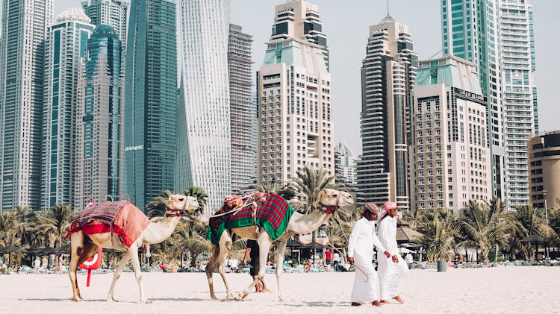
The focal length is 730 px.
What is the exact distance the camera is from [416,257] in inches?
2173

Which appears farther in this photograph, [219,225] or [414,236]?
[414,236]

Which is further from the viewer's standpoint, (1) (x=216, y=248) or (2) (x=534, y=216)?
(2) (x=534, y=216)

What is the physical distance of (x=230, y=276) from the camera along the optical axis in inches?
1487

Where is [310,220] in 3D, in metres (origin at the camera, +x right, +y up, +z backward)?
(0.66, -1.36, -15.56)

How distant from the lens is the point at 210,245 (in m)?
46.9

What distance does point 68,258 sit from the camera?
64.0 meters

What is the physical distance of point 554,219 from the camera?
4972 cm

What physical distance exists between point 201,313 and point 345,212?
4328cm

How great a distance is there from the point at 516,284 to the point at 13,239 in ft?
169

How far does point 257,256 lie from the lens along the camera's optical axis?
61.4 feet

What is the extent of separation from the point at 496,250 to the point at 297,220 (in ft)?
144

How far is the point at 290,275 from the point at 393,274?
23.0 m

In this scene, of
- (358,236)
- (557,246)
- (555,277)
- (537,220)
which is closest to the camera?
(358,236)

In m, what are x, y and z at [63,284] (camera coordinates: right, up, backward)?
(-8.89, -5.23, -29.81)

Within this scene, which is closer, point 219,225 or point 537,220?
point 219,225

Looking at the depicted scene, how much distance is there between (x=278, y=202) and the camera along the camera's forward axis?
15875 millimetres

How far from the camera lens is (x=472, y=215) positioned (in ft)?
177

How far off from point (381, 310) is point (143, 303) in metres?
5.21

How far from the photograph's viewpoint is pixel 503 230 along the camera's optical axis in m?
51.8

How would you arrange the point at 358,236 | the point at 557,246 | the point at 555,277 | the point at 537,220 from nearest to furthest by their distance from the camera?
the point at 358,236, the point at 555,277, the point at 557,246, the point at 537,220

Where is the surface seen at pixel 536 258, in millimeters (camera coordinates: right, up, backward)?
(17622, -6977, -50000)

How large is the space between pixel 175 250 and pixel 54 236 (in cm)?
1361
